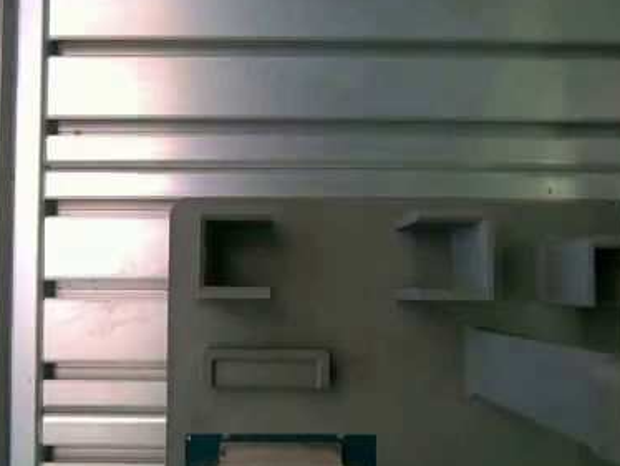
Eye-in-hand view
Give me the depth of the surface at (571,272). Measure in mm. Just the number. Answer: 300
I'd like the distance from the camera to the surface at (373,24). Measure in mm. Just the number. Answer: 335
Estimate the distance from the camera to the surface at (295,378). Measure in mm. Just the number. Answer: 301
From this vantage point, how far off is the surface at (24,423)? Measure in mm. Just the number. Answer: 303
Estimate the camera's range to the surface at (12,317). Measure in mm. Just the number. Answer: 309
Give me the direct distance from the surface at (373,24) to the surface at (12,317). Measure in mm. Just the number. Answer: 231
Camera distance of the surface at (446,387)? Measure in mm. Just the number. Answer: 318
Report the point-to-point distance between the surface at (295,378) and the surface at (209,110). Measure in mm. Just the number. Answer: 136
